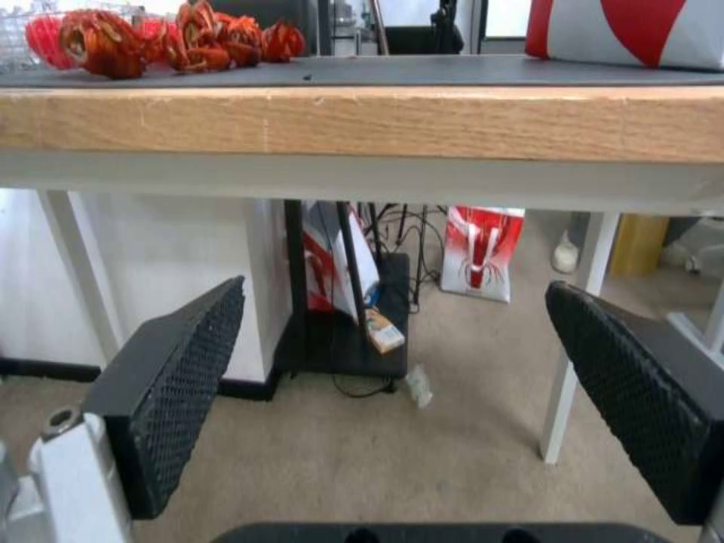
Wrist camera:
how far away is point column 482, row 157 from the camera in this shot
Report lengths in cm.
17.3
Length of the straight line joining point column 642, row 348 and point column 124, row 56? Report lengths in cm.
29.1
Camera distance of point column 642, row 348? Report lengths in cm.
8.4
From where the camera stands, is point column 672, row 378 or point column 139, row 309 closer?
point column 672, row 378
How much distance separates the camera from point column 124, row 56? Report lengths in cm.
23.5
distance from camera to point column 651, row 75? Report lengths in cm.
20.8
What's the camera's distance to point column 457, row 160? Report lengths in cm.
18.2
